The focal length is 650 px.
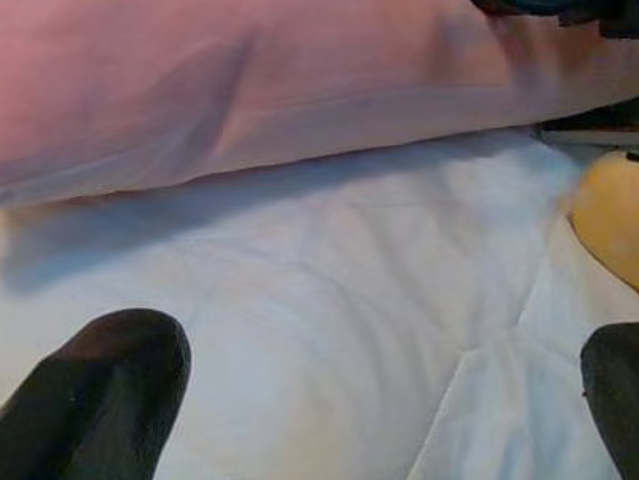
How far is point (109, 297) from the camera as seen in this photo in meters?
0.303

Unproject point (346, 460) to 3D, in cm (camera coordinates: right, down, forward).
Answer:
(1.3, 9.9, 28.4)

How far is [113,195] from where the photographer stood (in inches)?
13.33

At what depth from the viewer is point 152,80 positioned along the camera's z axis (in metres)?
0.276

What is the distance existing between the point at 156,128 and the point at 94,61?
0.040 meters

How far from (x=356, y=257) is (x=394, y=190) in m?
0.051

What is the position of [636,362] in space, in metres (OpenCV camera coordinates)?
(0.044, 0.017, 0.088)

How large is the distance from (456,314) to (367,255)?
0.179 feet

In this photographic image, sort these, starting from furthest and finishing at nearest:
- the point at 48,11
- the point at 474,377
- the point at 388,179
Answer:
1. the point at 388,179
2. the point at 474,377
3. the point at 48,11

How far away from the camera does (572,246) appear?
35.3cm

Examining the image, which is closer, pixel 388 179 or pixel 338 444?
pixel 338 444

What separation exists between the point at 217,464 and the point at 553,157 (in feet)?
0.866

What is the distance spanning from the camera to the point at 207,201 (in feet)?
1.121

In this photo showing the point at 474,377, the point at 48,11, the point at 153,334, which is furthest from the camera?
the point at 474,377

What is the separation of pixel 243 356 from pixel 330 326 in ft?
0.148

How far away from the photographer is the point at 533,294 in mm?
337

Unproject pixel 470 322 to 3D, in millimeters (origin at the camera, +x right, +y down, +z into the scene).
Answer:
(77, 42, 325)

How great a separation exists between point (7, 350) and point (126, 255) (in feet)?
0.226

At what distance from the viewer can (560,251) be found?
35.1 cm

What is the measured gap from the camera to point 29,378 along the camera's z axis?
0.075 metres

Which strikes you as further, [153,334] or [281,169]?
[281,169]

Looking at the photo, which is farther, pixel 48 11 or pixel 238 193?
pixel 238 193

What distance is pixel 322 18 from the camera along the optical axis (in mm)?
290
